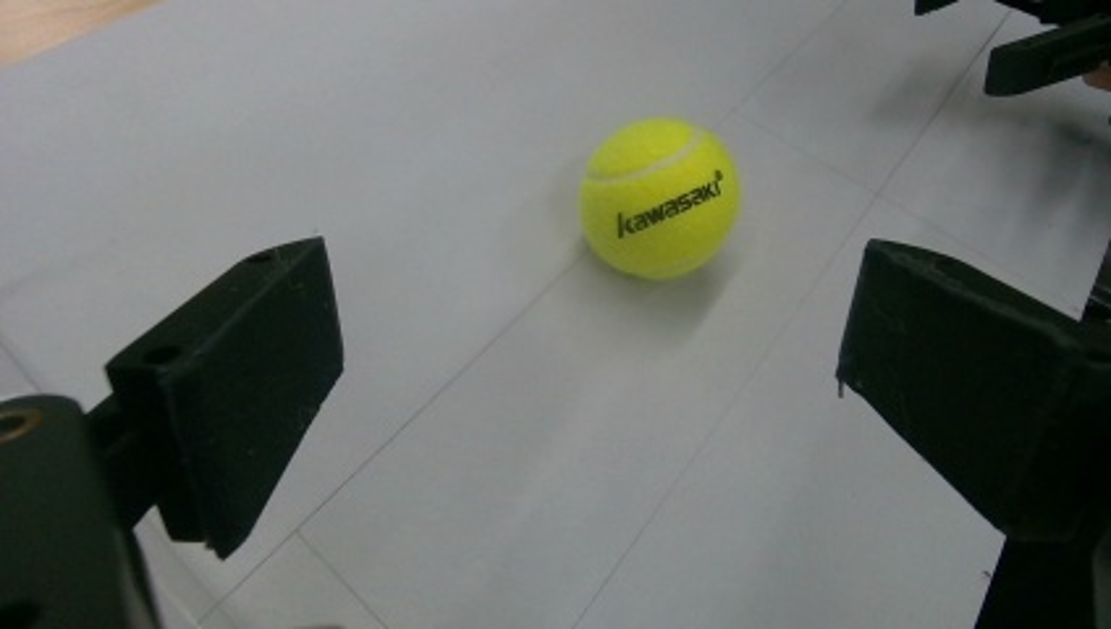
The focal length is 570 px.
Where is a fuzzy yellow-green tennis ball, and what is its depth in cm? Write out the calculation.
Pixel: (661, 184)
Edges: (635, 272), (686, 121)
Span in the image = √((686 − 635)² + (272 − 121)²) = 159 px
Actual span ≈ 6.3 cm
Distance = focal length × actual span ÷ span in the image = 570 × 6.3 ÷ 159 = 22.6 cm
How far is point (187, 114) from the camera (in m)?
0.286
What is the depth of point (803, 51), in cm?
37.1
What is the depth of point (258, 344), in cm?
7.5
